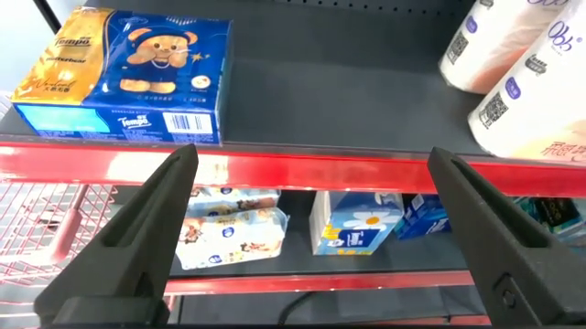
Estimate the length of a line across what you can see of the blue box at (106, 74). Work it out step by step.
Actual size ≈ 15.9 cm
Edges: (31, 68), (223, 85)
Size in pixels = √((223 - 31)² + (85 - 68)²) = 193 px
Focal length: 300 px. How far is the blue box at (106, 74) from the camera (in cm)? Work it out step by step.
Distance = focal length · actual size / size in pixels = 300 · 15.9 / 193 = 24.7 cm
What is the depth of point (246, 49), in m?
0.387
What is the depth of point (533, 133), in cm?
29.0
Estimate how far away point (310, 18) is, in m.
0.451
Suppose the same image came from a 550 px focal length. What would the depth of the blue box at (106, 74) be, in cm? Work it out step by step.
Distance = focal length · actual size / size in pixels = 550 · 15.9 / 193 = 45.3 cm
